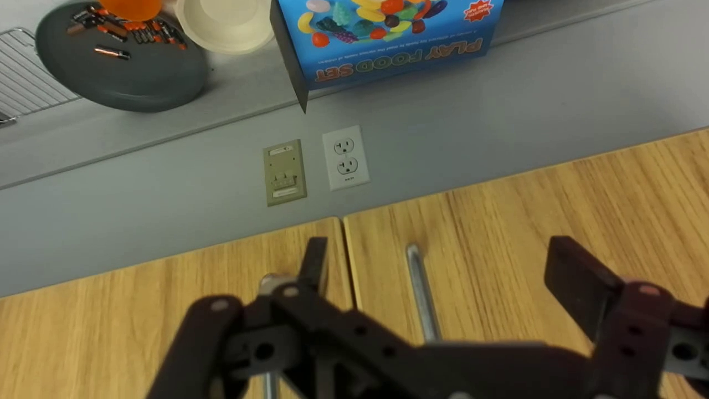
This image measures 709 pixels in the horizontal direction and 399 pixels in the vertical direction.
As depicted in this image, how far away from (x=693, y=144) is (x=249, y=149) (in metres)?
0.634

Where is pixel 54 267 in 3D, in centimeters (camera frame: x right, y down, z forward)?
(-55.3, 12.5, 74.6)

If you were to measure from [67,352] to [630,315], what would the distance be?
0.300 metres

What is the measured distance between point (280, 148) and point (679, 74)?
62.1cm

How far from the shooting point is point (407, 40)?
55.5 centimetres

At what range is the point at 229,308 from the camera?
107 millimetres

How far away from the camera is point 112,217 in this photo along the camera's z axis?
753 millimetres

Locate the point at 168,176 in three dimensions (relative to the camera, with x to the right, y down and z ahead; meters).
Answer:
(-0.347, -0.044, 0.753)

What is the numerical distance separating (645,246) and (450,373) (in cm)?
17.9

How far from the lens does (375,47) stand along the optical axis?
21.96 inches

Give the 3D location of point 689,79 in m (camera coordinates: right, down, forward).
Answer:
(0.481, -0.174, 0.587)

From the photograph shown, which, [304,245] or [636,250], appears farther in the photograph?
[304,245]

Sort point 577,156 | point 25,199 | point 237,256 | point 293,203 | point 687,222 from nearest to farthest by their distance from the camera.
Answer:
point 687,222 → point 237,256 → point 577,156 → point 293,203 → point 25,199

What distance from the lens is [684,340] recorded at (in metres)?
0.111

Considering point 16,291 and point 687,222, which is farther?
point 16,291

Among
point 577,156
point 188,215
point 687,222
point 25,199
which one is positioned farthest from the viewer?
point 25,199

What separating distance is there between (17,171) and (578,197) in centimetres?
104.2

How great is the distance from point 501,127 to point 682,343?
55.5 cm

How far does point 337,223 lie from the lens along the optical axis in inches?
9.76

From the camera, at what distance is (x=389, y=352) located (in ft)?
0.278

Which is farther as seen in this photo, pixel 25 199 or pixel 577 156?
pixel 25 199

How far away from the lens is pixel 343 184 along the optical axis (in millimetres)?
655

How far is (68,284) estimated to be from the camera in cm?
27.4
